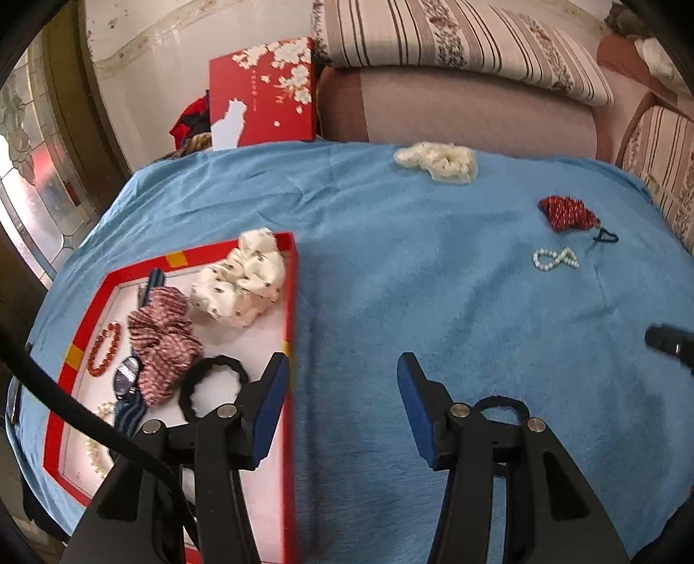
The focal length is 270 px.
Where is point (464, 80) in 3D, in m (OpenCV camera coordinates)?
(0.248, -0.433, 0.381)

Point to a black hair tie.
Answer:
(213, 386)

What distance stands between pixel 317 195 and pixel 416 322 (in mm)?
224

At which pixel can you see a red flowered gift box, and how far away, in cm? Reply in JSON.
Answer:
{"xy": [263, 91], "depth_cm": 40.6}

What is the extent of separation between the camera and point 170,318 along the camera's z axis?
16.4cm

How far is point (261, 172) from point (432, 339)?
1.274 feet

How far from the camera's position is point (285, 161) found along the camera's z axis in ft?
1.409

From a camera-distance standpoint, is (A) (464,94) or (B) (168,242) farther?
(A) (464,94)

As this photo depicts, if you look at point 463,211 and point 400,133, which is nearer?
point 463,211

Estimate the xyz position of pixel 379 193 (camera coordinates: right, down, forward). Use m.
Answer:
(0.045, -0.124, 0.323)

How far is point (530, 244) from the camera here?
24.4 centimetres

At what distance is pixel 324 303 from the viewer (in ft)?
0.716

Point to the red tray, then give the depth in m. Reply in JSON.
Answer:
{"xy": [288, 300], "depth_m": 0.181}

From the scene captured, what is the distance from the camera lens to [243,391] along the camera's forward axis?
86 millimetres

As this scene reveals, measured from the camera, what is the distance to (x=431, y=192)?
0.314 m

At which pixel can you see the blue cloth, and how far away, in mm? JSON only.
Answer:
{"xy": [456, 304], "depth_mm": 205}

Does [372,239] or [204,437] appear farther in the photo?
[372,239]

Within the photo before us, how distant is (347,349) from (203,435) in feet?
0.442

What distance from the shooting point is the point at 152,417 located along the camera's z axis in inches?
5.87

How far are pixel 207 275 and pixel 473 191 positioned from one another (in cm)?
33.6

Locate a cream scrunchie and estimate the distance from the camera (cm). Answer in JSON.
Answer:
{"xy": [243, 282], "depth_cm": 19.2}

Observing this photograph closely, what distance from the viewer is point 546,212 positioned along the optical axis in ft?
0.878

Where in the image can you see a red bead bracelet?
(104, 349)
